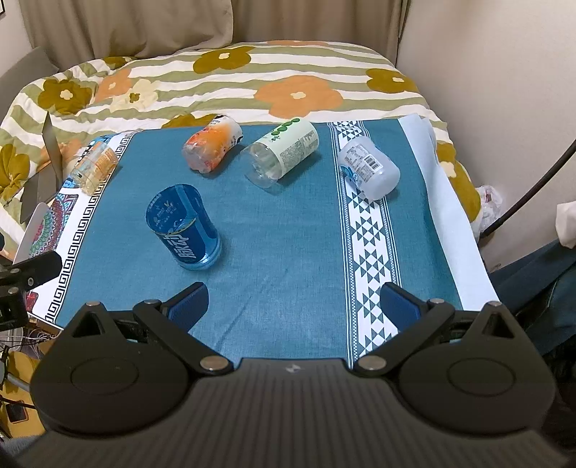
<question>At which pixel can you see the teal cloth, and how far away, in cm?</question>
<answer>(281, 230), 34.0 cm</answer>
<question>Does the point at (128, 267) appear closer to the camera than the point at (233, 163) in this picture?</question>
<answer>yes</answer>
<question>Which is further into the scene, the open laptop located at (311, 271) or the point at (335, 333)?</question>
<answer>There isn't an open laptop in this view.</answer>
